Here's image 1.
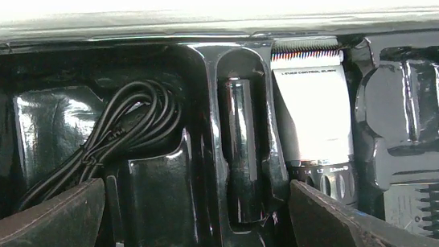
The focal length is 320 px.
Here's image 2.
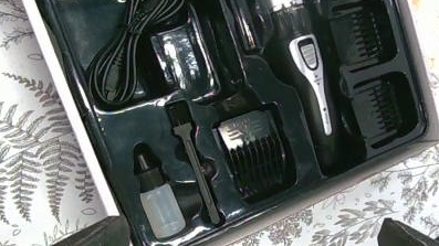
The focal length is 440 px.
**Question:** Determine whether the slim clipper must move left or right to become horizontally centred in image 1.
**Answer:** Left.

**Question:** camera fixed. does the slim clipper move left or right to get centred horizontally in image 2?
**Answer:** Left.

